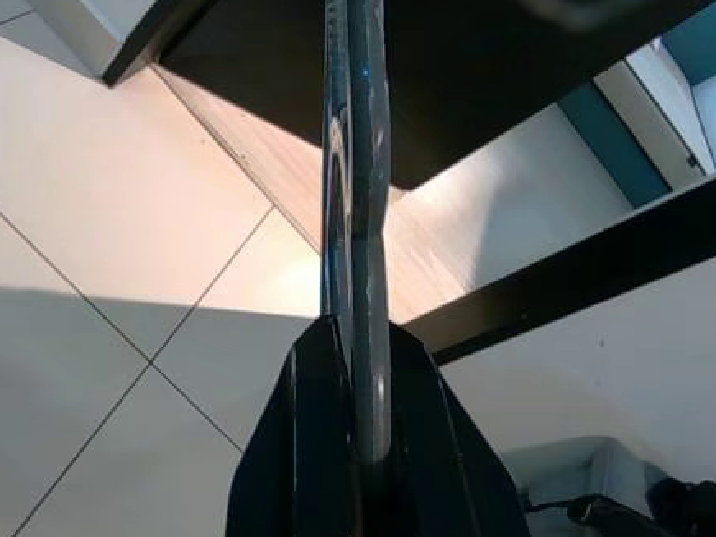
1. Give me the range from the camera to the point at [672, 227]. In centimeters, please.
104.1 centimeters
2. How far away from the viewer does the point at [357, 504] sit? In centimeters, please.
7.0 centimeters
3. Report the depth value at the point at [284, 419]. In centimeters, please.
7.9 centimeters
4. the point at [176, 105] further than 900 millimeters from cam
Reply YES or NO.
YES
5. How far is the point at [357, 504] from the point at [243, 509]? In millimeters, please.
12 millimeters
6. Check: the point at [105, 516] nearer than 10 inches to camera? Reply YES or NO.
NO
